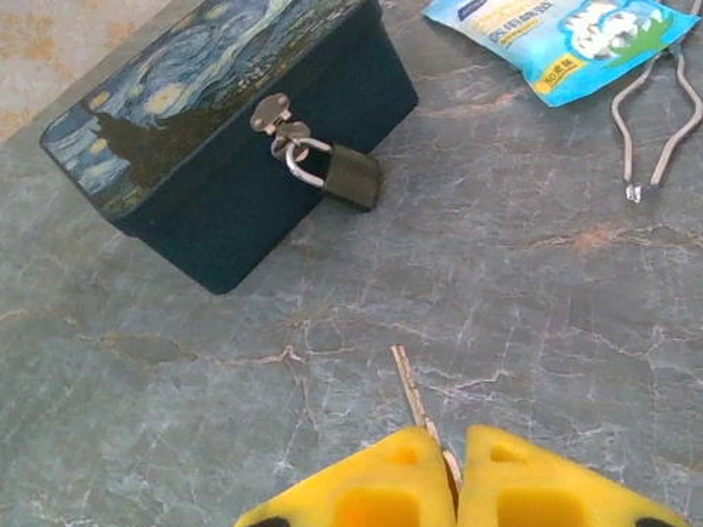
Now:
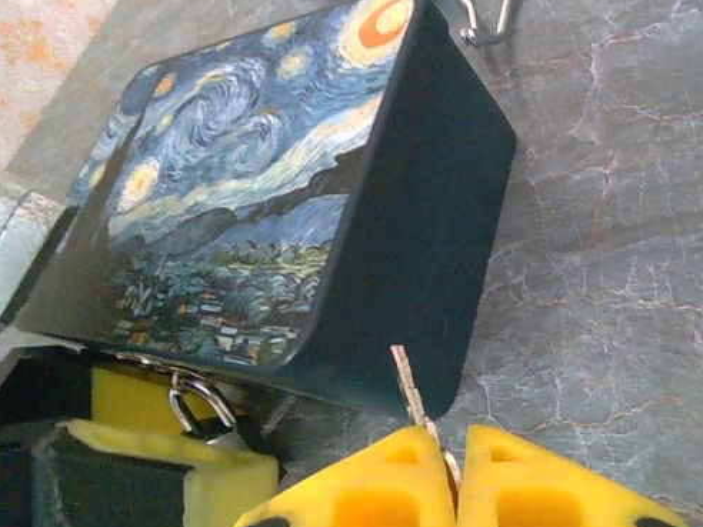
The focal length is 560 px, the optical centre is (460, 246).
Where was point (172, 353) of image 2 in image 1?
moved
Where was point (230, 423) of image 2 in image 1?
hidden
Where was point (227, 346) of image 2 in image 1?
moved
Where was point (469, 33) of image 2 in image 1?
[624, 174]
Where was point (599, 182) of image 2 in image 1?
out of view
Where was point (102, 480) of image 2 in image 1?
out of view
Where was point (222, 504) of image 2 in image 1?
out of view
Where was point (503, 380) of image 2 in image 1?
out of view
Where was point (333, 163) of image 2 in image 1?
moved
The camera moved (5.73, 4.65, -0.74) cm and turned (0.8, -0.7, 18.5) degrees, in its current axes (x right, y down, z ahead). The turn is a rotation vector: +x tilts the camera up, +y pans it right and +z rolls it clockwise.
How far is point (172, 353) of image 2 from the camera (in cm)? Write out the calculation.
Same point in image 1: it moved, so can't triangulate
Estimated depth ~ 15.0 cm
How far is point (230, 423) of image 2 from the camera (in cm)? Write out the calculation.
Same point in image 1: hidden, so can't triangulate
Estimated depth ~ 21.9 cm
